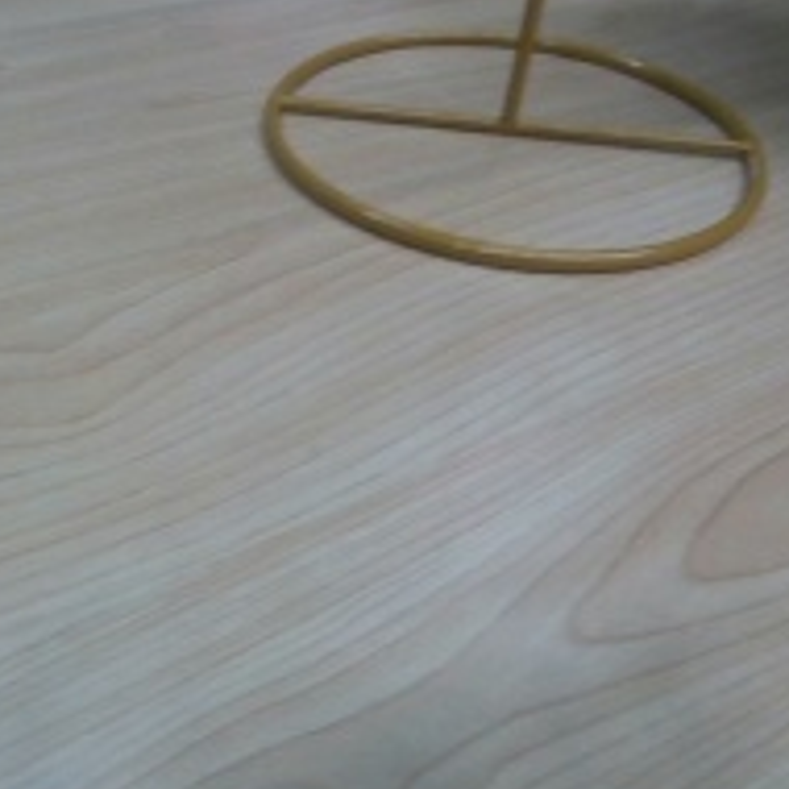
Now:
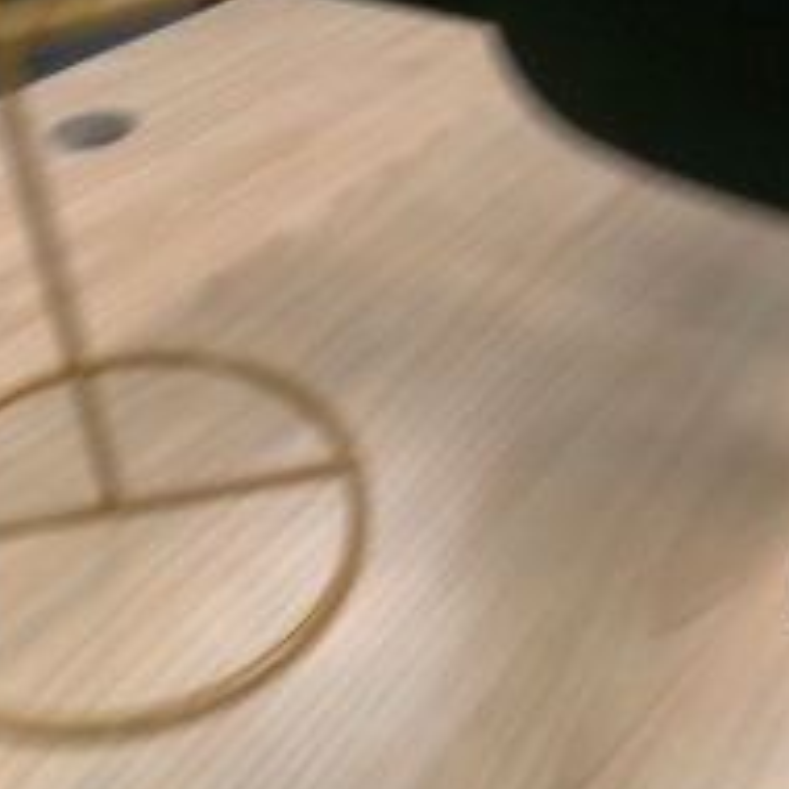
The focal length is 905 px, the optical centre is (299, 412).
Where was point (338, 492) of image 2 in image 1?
[736, 169]
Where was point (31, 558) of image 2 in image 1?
[423, 141]
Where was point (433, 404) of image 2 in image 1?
out of view
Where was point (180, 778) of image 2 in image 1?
[556, 306]
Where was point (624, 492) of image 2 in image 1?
out of view
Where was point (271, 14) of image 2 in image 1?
out of view
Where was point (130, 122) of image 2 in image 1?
out of view
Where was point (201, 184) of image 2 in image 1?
out of view
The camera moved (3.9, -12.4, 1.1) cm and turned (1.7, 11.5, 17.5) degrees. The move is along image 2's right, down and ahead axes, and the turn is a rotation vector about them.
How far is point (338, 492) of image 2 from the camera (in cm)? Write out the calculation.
In image 1: (736, 169)
Lens distortion: small
Corrected for the turn = (736, 169) rotated by (-1.7, -11.5, -17.5) degrees = (449, 127)
Disparity in y = 127 - 492 = -365 px
Pixels from centre = 127 - 412 = -285 px
Depth = (focal length × move down - pixels from centre × move ahead) / disparity = (905 × (-12.4) - (-285) × 1.1) / (-365) = (-11222 - (-313.5)) / (-365) = -10908.5 / (-365) = 29.9 cm
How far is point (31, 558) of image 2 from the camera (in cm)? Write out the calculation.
In image 1: (423, 141)
Lens distortion: small
Corrected for the turn = (423, 141) rotated by (-1.7, -11.5, -17.5) degrees = (160, 172)
Disparity in y = 172 - 558 = -386 px
Pixels from centre = 172 - 412 = -240 px
Depth = (focal length × move down - pixels from centre × move ahead) / disparity = (905 × (-12.4) - (-240) × 1.1) / (-386) = (-11222 - (-264)) / (-386) = -10958 / (-386) = 28.4 cm
